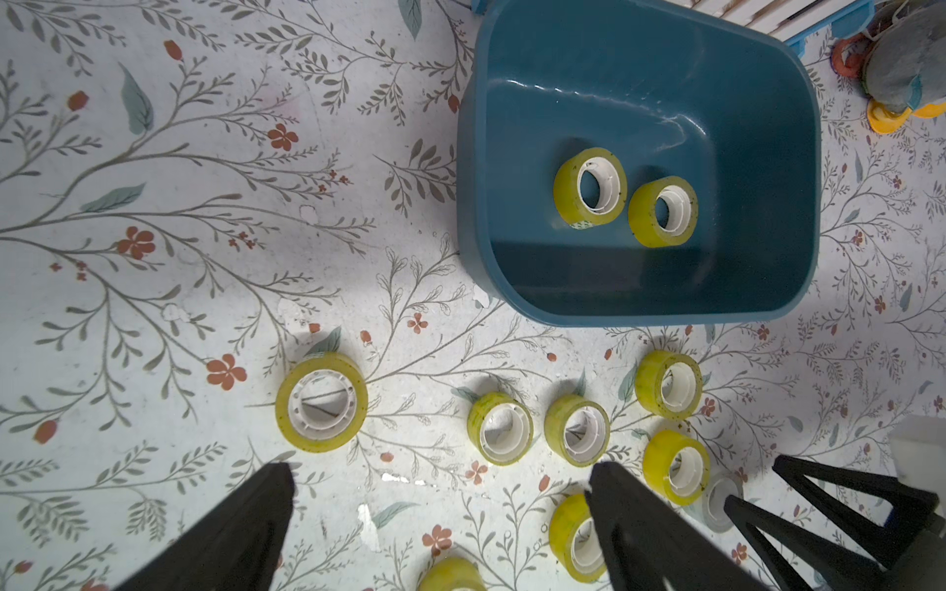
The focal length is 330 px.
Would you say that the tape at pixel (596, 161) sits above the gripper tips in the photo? Yes
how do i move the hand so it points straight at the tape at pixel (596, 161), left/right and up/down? Right 10.1 cm; up 6.1 cm
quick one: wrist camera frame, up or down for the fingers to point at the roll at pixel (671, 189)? Up
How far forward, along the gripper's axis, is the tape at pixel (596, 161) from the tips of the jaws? 17.9 cm
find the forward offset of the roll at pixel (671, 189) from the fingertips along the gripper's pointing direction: 19.4 cm
